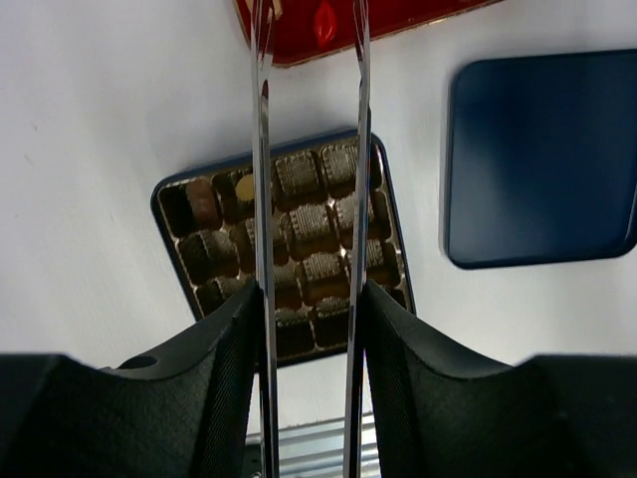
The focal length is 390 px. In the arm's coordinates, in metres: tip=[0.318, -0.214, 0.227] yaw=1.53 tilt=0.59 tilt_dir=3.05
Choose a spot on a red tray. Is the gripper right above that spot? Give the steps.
Red tray: at (390, 15)
Where the gripper would land: (305, 198)
Offset right in the image: about 0.068 m
Offset up in the image: about 0.146 m
Image right, in the arm's axes = (cos(yaw), sin(yaw)) = (cos(1.53), sin(1.53)) = (0.041, 0.999)
Image up, in the arm's axes = (-sin(yaw), cos(yaw)) = (-0.999, 0.041)
Move = offset right * image right + offset up * image up = 0.068 * (0.041, 0.999) + 0.146 * (-0.999, 0.041) = (-0.143, 0.074) m
New position = tip + move = (0.318, -0.214) + (-0.143, 0.074) = (0.175, -0.140) m
Distance to move = sqrt((-0.143)^2 + 0.074^2) = 0.161 m
Lined up (within 0.02 m)? 0.161 >= 0.02, so no
